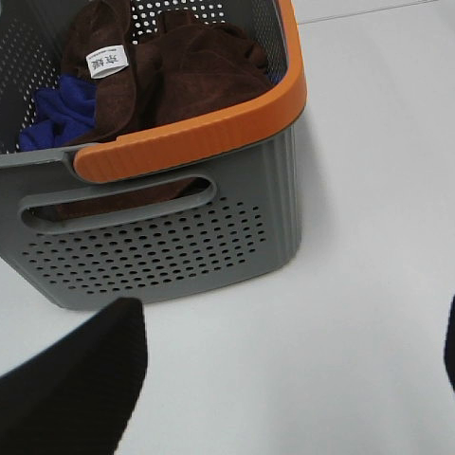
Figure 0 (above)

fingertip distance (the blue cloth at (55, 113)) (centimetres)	42.6
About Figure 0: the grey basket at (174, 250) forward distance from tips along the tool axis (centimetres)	21.5
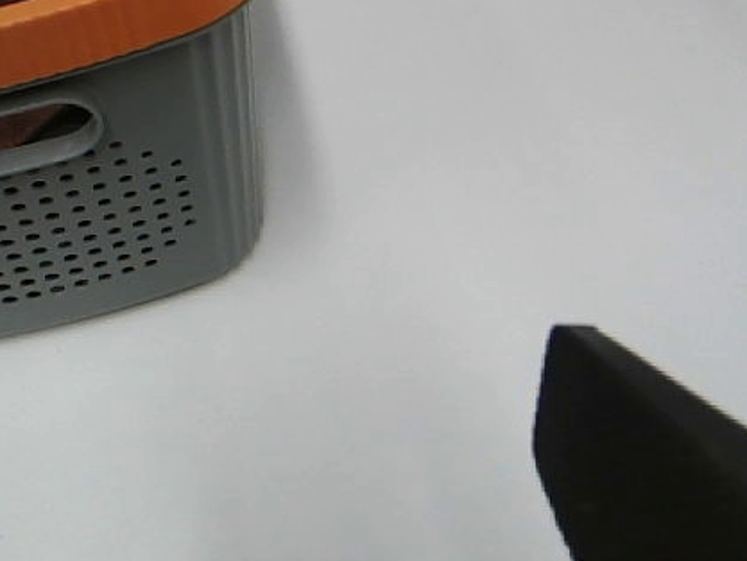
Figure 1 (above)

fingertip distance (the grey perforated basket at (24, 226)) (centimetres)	23.8
